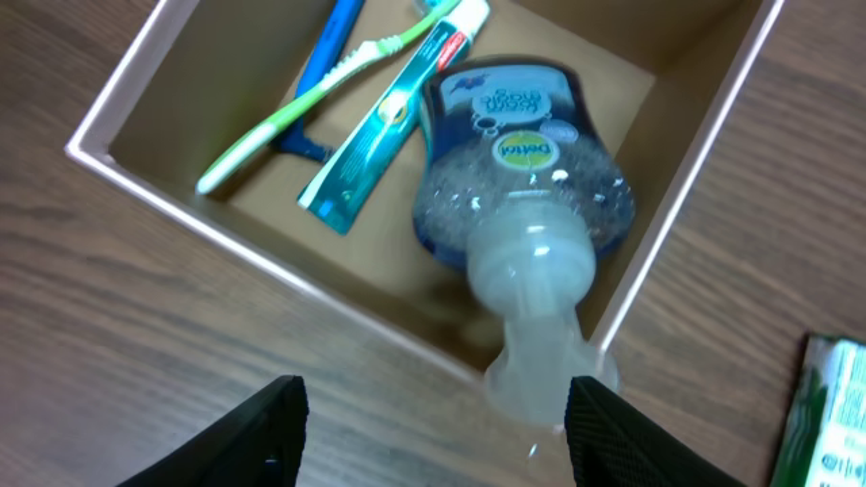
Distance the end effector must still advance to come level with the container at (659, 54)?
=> 18.0cm
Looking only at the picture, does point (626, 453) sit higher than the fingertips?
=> no
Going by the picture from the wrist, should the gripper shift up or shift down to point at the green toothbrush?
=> up
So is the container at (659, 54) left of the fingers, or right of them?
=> right
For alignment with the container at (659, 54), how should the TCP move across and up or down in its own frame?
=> right 12.1cm, up 6.5cm
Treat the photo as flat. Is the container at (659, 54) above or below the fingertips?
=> above
